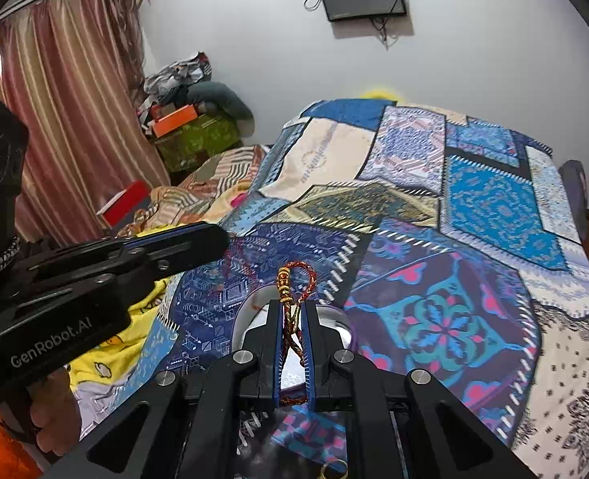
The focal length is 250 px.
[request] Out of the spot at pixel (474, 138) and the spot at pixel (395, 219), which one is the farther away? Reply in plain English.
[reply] The spot at pixel (474, 138).
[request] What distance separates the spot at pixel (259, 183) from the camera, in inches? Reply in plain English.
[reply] I'd estimate 20.5 inches.
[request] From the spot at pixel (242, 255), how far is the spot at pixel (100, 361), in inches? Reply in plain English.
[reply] My estimate is 14.9 inches.
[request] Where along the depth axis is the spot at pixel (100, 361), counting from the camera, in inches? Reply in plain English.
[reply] It's about 12.8 inches away.
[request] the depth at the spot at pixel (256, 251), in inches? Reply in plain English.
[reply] That's 11.2 inches.
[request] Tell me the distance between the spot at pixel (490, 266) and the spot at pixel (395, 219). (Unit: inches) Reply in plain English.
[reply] I get 5.1 inches.
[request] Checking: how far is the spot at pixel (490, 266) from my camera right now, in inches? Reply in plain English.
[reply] Its depth is about 8.3 inches.
